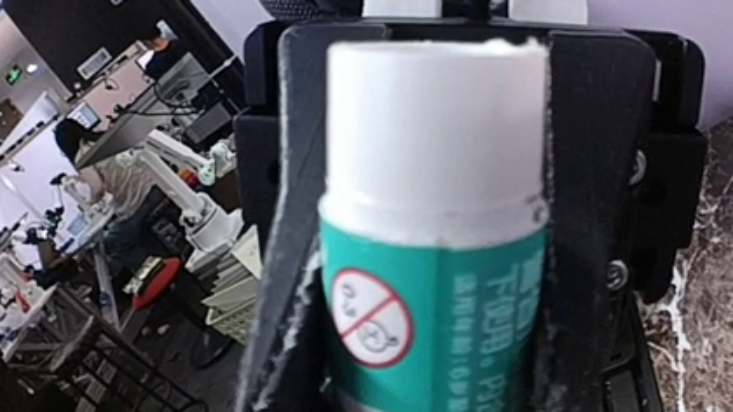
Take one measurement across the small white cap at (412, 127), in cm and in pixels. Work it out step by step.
Physical size ≈ 2.0 cm
Endpoints: (328, 127), (543, 127)
Size in the image = 543 - 328 = 215 px
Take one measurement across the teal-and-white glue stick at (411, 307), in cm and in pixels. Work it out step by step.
Physical size ≈ 2.0 cm
Endpoints: (330, 307), (536, 307)
Size in the image = 536 - 330 = 206 px
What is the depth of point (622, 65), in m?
0.094
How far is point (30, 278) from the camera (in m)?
2.580
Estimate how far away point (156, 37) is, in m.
0.773
